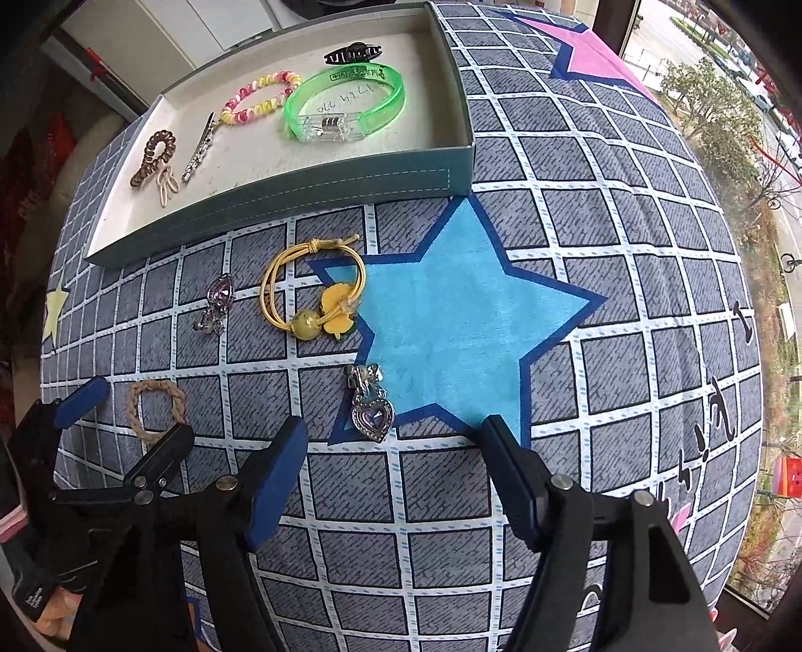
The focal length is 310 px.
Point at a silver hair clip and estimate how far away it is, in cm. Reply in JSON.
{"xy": [371, 411], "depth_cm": 12.7}
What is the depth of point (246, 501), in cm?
6.8
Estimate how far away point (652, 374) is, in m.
0.11
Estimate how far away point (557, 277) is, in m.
0.12
